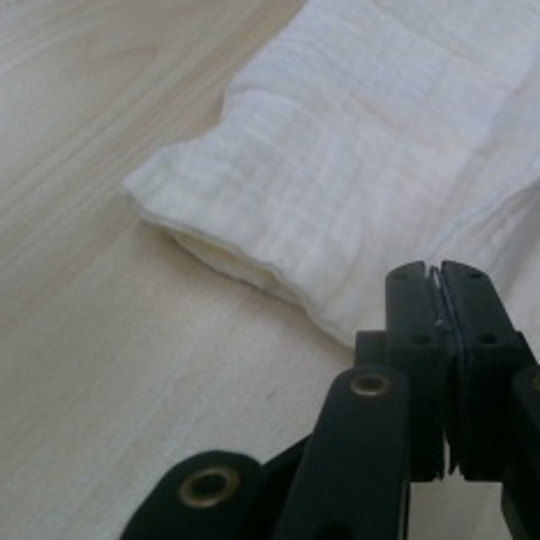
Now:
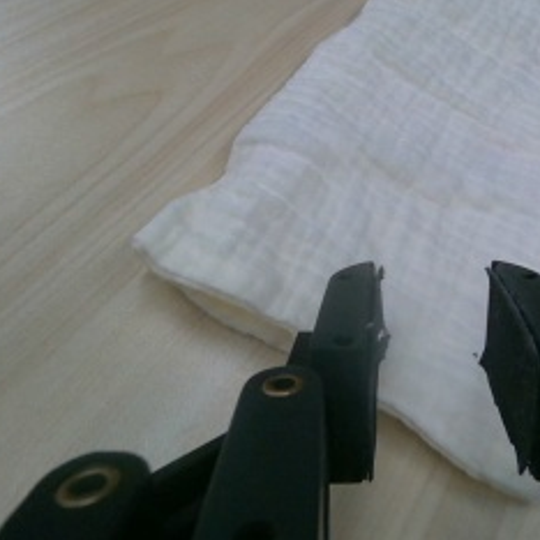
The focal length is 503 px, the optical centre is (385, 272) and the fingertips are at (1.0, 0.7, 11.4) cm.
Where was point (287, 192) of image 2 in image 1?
[275, 136]
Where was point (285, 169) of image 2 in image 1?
[273, 113]
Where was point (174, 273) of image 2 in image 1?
[158, 216]
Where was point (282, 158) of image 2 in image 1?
[271, 102]
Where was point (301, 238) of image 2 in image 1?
[288, 182]
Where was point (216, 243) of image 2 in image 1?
[201, 186]
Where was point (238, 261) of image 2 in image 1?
[223, 204]
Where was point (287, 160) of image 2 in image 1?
[276, 104]
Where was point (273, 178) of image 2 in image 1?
[261, 122]
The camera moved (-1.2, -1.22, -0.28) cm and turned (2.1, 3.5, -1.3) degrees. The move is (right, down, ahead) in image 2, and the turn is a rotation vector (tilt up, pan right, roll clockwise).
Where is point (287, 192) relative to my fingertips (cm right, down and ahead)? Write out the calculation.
Match in image 1: (275, 136)
Lens distortion: small
Without the rotation = (275, 136) rotated by (-2.1, -3.5, 1.3) degrees = (246, 151)
Parallax in x = 246 - 287 = -41 px
Pixels from centre = 246 - 385 = -139 px
Depth = (focal length * move right - pixels from centre * move ahead) / parallax = (503 * (-1.2) - (-139) * (-0.28)) / (-41) = (-603.6 - 38.92) / (-41) = -642.52 / (-41) = 15.7 cm
Right of the camera = (x - centre x) * depth / focal length = (287 - 385) * 15.7 / 503 = -3.1 cm
Down from the camera = (y - centre y) * depth / focal length = (192 - 272) * 15.7 / 503 = -2.5 cm
From the fingertips = (right, down, depth) - fingertips = (-3.1, -2.5, 15.7) - (1.0, 0.7, 11.4) = (-4.1, -3.2, 4.3) cm
If I closed now, would that point be between the fingertips? no
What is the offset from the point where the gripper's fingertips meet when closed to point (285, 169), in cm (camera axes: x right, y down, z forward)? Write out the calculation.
Match in image 1: (273, 113)
Lens distortion: small
Without the rotation = (273, 113) rotated by (-2.1, -3.5, 1.3) degrees = (245, 128)
Parallax in y = 128 - 169 = -41 px
Pixels from centre = 128 - 272 = -144 px
Depth = (focal length * move down - pixels from centre * move ahead) / parallax = (503 * (-1.22) - (-144) * (-0.28)) / (-41) = (-613.66 - 40.32) / (-41) = -653.98 / (-41) = 16.0 cm
Right of the camera = (x - centre x) * depth / focal length = (285 - 385) * 16.0 / 503 = -3.2 cm
Down from the camera = (y - centre y) * depth / focal length = (169 - 272) * 16.0 / 503 = -3.3 cm
From the fingertips = (right, down, depth) - fingertips = (-3.2, -3.3, 16.0) - (1.0, 0.7, 11.4) = (-4.2, -4.0, 4.6) cm
If I closed now, would that point be between the fingertips? no
